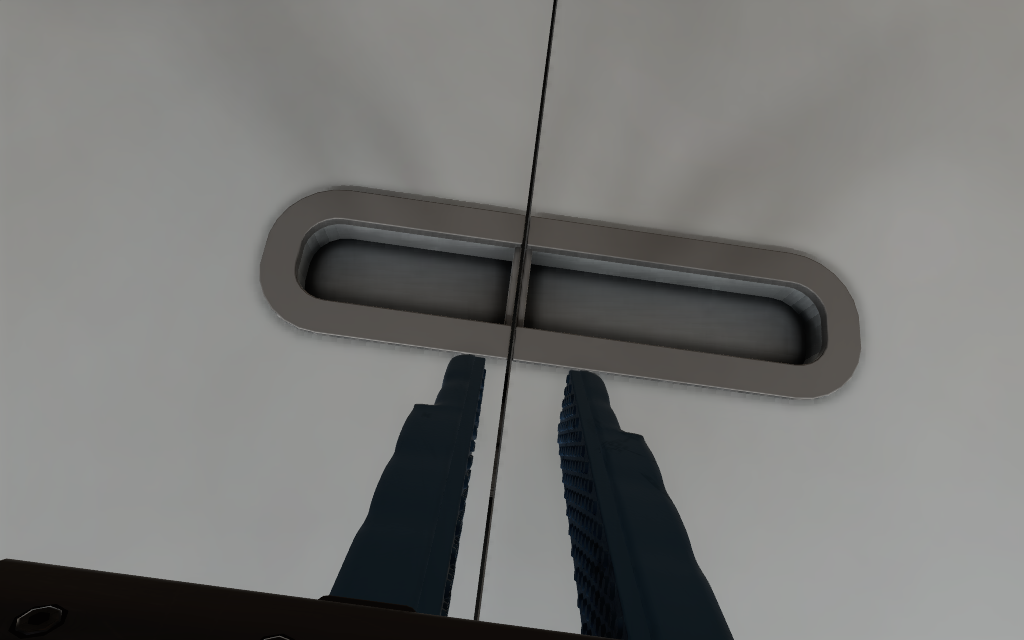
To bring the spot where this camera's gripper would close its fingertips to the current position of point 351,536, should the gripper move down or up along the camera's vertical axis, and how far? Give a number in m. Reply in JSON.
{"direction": "down", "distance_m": 0.055}

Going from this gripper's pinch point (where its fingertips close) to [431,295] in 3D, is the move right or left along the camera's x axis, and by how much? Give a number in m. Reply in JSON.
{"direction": "left", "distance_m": 0.040}

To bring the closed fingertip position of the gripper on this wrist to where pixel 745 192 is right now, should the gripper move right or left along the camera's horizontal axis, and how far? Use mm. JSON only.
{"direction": "right", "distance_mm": 107}

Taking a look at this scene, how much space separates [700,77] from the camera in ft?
1.05

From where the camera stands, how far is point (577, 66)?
318 millimetres

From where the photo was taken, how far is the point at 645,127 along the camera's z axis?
308 mm

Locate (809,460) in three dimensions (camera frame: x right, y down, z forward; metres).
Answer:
(0.121, 0.057, 0.257)

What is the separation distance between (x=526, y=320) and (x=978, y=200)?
0.23 meters

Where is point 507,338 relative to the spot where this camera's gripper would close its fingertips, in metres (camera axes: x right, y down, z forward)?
(-0.005, -0.018, 0.057)

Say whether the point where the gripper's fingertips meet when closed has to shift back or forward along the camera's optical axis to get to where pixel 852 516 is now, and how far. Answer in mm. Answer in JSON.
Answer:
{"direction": "forward", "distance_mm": 44}

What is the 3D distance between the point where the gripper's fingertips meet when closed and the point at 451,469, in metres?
0.08

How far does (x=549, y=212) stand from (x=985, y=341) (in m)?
0.20

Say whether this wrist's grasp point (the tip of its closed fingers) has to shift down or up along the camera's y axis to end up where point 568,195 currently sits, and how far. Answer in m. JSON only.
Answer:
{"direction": "up", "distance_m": 0.083}

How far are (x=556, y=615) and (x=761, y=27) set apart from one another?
0.30 m

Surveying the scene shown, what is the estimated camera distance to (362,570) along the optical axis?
9.5cm

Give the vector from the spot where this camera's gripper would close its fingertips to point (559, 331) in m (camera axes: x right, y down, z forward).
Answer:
(0.018, -0.020, 0.081)

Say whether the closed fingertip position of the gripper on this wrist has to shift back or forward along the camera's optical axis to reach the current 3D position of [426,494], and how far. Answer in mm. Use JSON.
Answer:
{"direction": "back", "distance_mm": 89}

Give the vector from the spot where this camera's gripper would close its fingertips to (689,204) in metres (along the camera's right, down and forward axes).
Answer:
(0.079, -0.079, 0.088)

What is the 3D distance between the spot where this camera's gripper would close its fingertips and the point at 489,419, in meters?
0.05

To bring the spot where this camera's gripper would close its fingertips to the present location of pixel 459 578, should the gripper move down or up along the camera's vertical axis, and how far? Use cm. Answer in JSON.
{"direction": "down", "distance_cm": 7.0}
